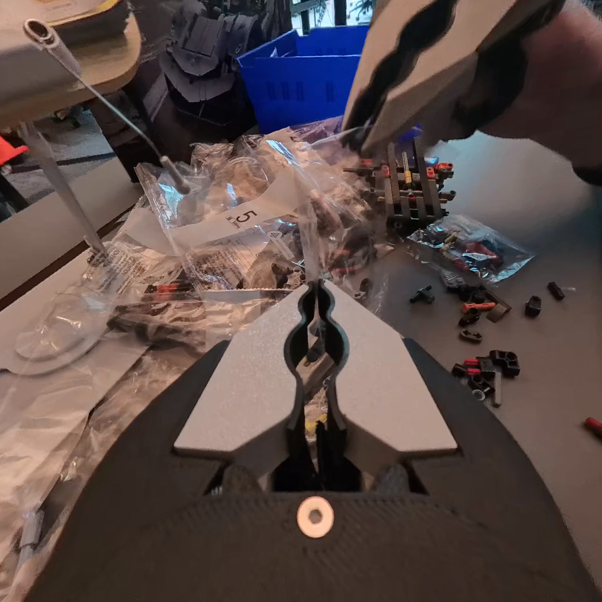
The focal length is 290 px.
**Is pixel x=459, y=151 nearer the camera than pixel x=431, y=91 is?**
no

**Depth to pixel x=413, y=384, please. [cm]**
roughly 7.6 cm

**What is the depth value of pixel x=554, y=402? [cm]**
roughly 17.2 cm

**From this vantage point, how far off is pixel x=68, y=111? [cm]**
roughly 316.9 cm

